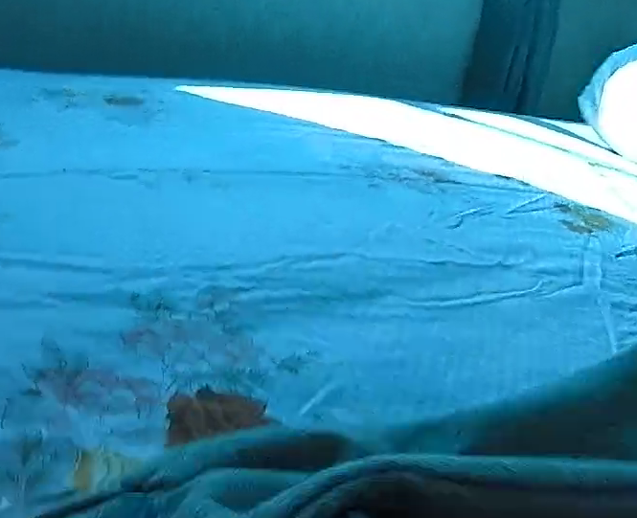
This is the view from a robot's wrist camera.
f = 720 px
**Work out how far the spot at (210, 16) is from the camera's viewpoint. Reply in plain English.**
The camera sees the spot at (210, 16) at a depth of 161.0 cm.

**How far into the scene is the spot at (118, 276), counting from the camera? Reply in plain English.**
From where the picture was taken, the spot at (118, 276) is about 46.2 cm away.

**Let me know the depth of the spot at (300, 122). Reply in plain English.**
From where the picture was taken, the spot at (300, 122) is about 99.9 cm away.

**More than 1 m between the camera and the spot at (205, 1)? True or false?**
true

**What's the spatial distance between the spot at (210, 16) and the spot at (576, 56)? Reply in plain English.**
Measured point to point, the spot at (210, 16) and the spot at (576, 56) are 107.1 cm apart.

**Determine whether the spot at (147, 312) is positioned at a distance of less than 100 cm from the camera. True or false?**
true

